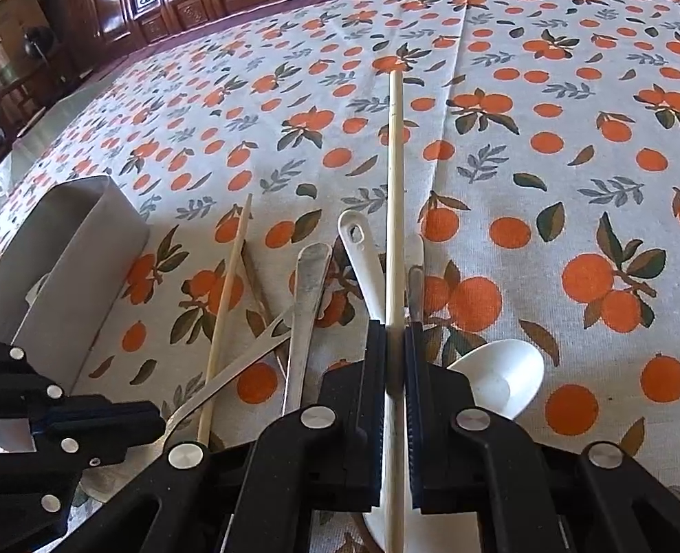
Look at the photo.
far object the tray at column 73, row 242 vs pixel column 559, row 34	pixel column 559, row 34
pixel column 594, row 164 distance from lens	20.4 centimeters
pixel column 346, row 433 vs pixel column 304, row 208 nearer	pixel column 346, row 433
